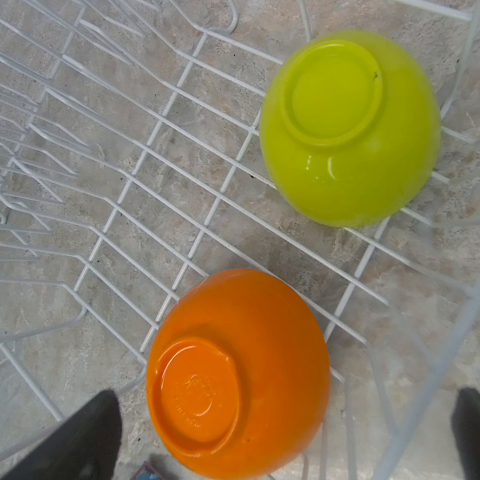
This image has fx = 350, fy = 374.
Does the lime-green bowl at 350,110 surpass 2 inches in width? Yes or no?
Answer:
Yes
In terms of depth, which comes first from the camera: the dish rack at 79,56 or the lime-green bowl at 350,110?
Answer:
The lime-green bowl, it seems.
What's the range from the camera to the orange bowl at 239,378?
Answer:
Depth: 174 millimetres.
